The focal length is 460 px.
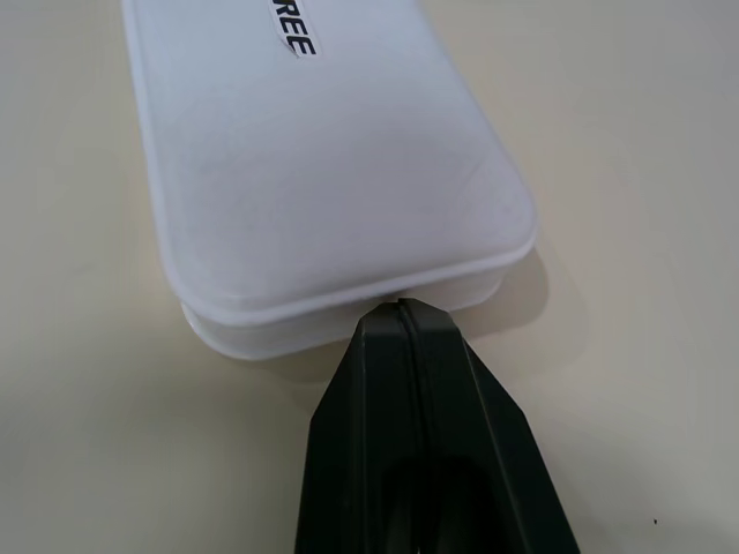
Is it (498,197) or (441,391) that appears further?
(498,197)

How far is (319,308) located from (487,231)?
3.9 centimetres

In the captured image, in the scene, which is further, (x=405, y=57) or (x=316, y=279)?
(x=405, y=57)

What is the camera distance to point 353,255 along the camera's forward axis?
3.37 inches

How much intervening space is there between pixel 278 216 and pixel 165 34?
6.4 centimetres

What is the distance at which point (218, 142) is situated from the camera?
0.095 metres

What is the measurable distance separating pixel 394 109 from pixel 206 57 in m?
0.047

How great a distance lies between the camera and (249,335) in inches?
3.37

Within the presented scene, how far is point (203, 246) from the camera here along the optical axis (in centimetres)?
8.4

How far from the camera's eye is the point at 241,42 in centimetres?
11.1

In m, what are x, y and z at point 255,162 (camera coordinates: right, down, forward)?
(-0.022, -0.023, 0.093)

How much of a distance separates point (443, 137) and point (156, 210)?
6.5cm

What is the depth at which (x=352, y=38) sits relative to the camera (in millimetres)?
117

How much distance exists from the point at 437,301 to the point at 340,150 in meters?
0.039

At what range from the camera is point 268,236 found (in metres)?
0.085

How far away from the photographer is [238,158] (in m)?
0.093

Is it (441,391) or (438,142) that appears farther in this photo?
(438,142)

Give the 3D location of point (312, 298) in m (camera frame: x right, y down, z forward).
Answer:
(-0.009, 0.004, 0.082)

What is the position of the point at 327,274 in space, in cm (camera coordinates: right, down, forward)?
(-0.6, 0.0, 8.3)

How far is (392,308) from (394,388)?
0.021 metres

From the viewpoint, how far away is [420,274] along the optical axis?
0.088 metres
